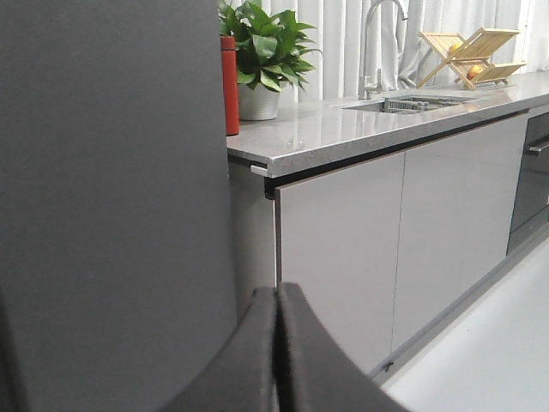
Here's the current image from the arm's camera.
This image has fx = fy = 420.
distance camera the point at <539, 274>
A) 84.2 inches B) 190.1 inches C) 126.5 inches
A)
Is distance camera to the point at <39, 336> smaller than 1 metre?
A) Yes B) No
A)
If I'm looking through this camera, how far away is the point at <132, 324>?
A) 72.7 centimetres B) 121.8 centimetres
A)
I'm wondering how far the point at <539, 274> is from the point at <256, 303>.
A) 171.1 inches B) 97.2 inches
B)
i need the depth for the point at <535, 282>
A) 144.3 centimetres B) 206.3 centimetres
B)
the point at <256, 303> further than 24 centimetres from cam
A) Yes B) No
B)
